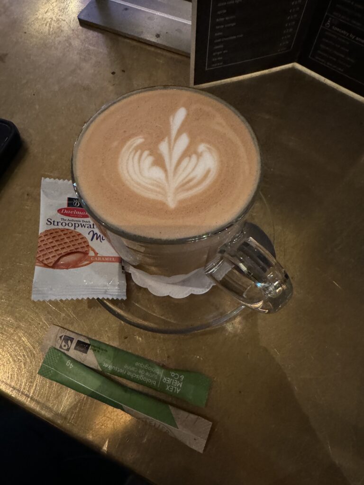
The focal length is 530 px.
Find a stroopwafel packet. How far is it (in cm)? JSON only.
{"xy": [72, 250], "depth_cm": 31.6}
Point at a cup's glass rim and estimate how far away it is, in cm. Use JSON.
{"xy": [157, 240], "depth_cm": 25.4}
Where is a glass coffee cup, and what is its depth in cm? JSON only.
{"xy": [199, 247], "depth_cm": 26.7}
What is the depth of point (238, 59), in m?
0.380
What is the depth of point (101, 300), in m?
0.311
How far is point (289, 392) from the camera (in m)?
0.288
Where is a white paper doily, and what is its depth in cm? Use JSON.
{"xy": [172, 282], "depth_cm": 31.7}
